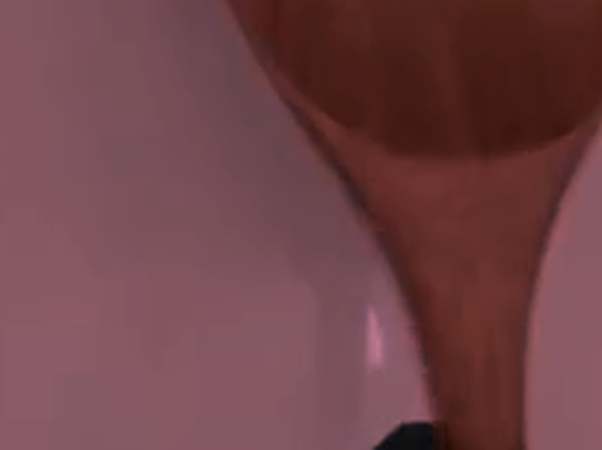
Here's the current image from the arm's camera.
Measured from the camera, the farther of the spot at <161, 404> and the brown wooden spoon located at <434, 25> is the spot at <161, 404>.
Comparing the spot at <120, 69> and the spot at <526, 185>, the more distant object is the spot at <120, 69>.
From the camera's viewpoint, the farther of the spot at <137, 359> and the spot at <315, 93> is the spot at <137, 359>.
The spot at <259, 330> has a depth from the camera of 14.6 cm.
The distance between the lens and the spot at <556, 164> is 10.2 cm.
